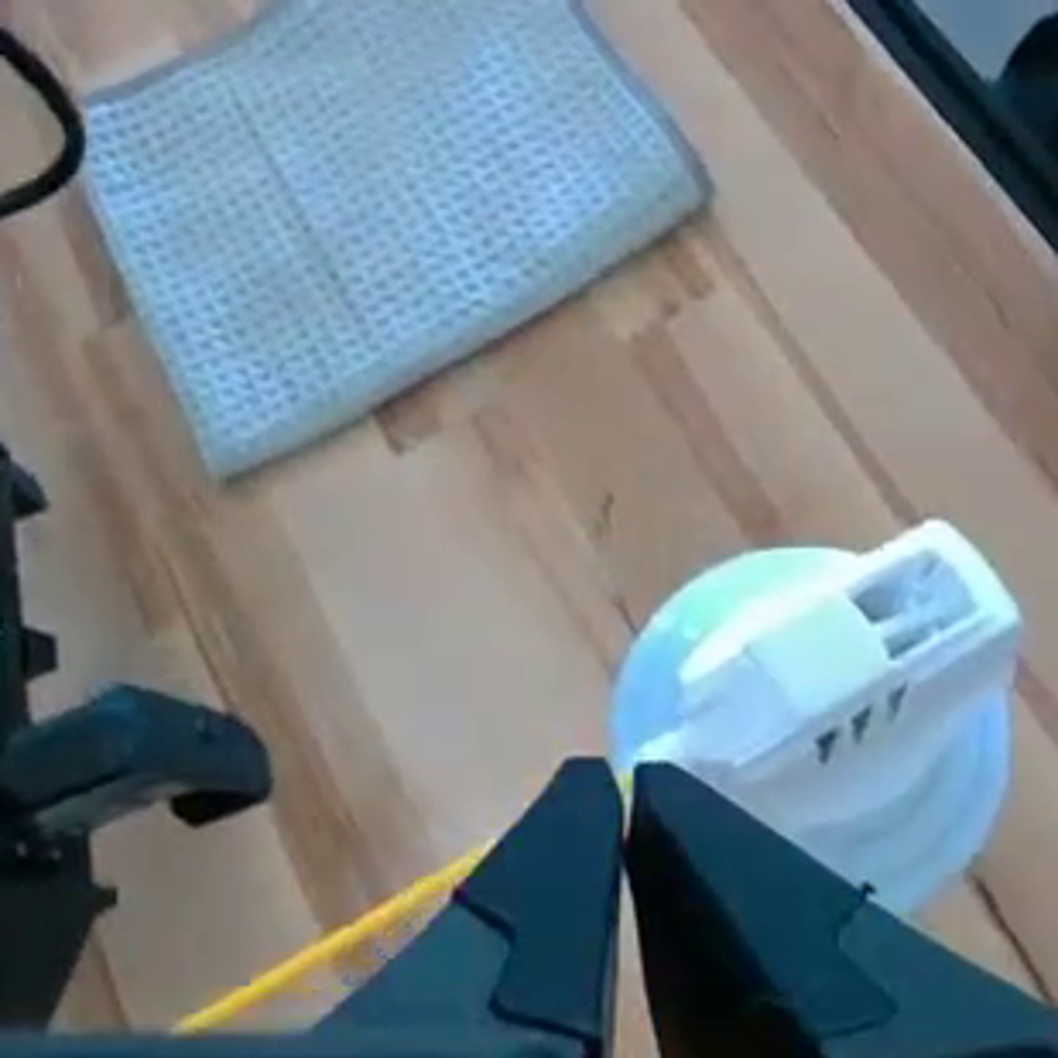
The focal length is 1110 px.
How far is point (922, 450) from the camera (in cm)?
35.8
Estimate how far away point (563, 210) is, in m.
0.41
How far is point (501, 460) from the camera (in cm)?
38.8
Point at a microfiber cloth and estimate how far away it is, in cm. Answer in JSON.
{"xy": [381, 172], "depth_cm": 44.4}
